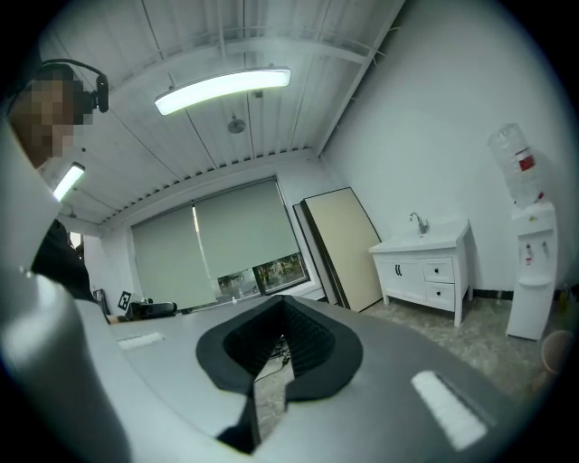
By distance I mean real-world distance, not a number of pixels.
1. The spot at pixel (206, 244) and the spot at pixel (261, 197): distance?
Around 140 centimeters
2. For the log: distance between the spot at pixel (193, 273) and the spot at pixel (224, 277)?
Around 64 centimeters
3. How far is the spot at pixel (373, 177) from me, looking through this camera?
Around 171 centimeters
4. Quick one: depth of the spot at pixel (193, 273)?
Around 225 centimeters
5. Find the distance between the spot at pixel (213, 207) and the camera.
Around 250 centimeters
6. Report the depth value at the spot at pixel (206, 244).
Around 237 centimeters
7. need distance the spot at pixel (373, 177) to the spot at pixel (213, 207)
Around 280 centimeters
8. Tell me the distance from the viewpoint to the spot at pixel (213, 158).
Around 204 centimeters
